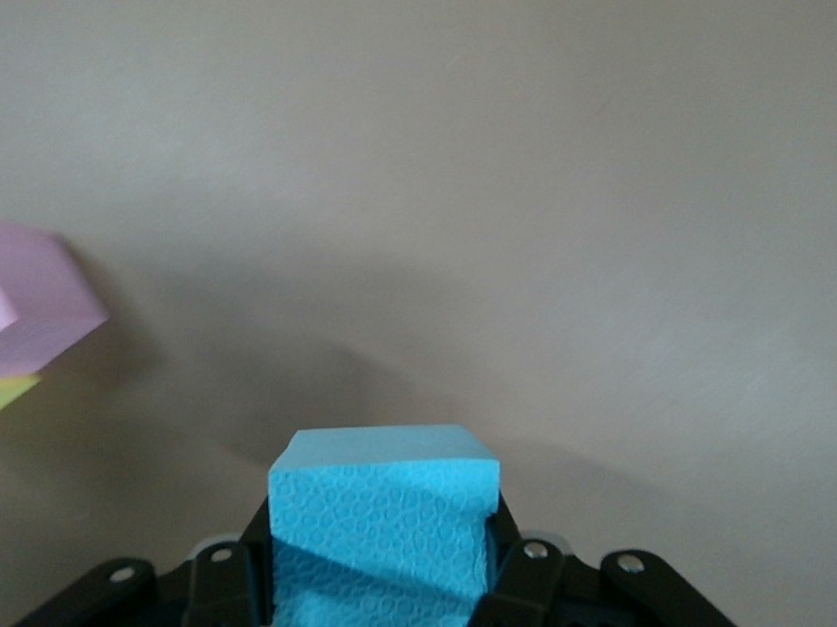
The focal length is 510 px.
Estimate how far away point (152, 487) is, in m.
0.288
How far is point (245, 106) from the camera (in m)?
0.276
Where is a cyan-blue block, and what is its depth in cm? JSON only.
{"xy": [382, 508], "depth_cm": 12.3}
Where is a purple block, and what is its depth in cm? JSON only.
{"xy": [50, 307], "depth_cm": 24.7}
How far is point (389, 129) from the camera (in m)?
0.270
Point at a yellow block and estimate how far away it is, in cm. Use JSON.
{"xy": [13, 385], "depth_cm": 28.3}
